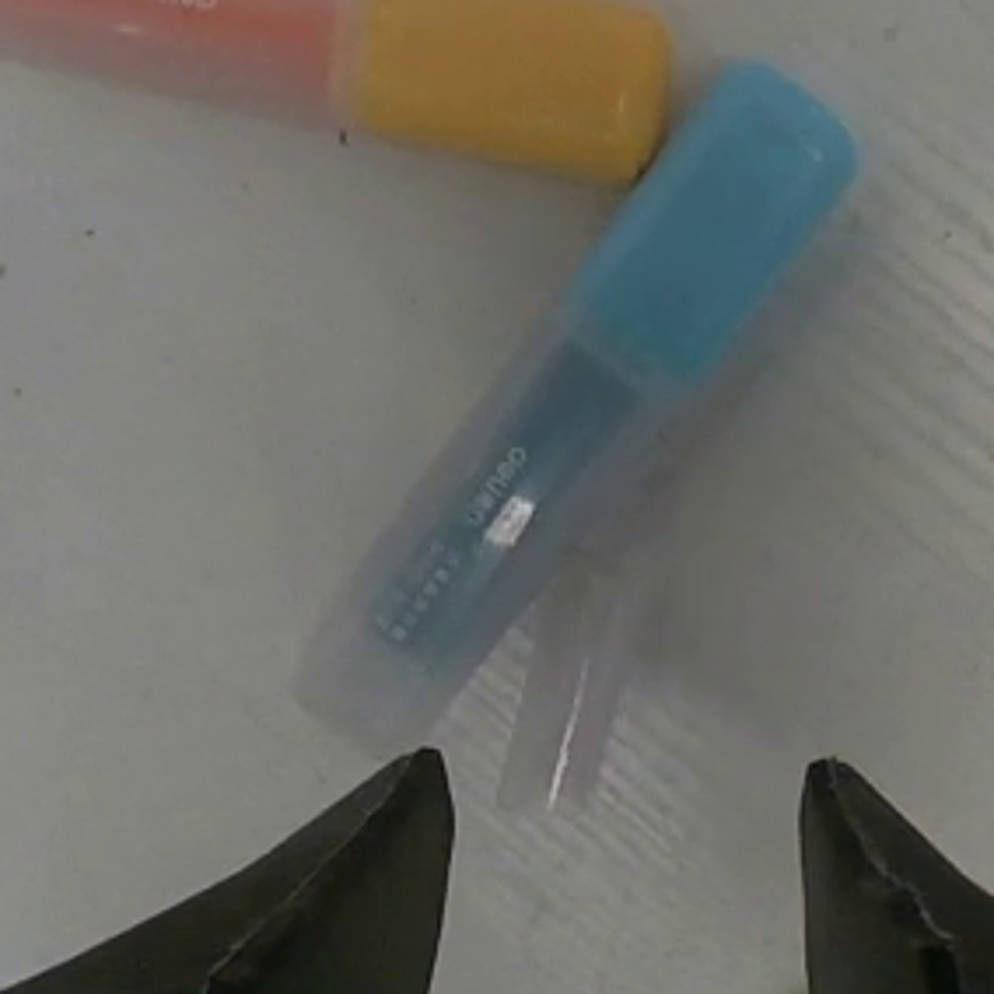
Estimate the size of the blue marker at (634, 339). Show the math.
Real size ≈ 12.0 cm
Edge pixels: (354, 725), (811, 97)
Size in pixels = sqrt((811 - 354)^2 + (725 - 97)^2) = 777 px
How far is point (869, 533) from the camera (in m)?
0.213
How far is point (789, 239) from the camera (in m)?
0.189
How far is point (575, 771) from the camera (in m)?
0.226
